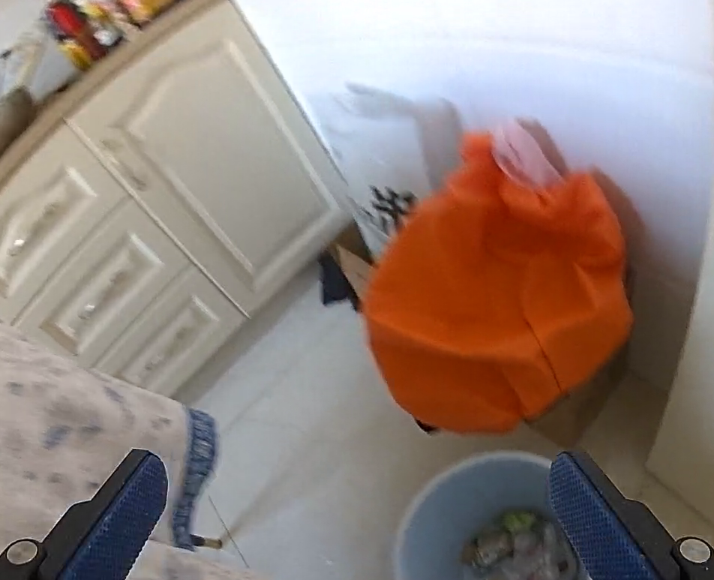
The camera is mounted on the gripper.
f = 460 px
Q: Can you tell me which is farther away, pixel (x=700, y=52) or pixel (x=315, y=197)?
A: pixel (x=315, y=197)
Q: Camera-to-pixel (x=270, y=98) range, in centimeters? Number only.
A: 95.7
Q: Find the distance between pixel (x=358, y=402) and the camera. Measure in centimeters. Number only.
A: 96.9
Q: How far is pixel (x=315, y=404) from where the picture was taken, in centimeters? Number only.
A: 101.2
